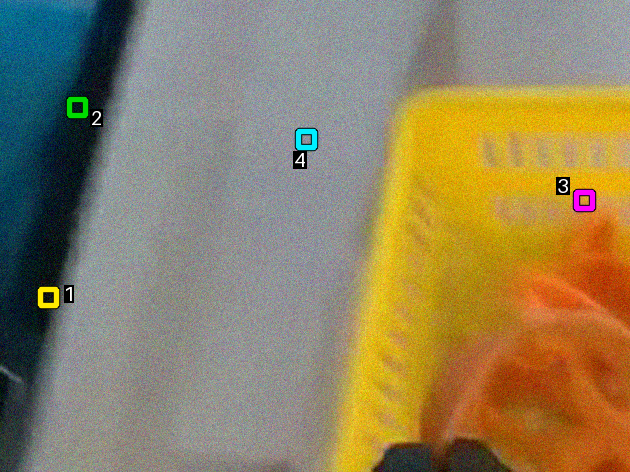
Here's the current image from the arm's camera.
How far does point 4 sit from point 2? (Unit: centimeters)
9.5

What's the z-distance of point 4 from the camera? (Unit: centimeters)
32.5

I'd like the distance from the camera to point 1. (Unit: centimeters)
33.0

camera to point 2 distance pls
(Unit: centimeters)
36.5

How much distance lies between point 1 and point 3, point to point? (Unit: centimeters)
18.2

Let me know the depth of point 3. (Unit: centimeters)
25.9

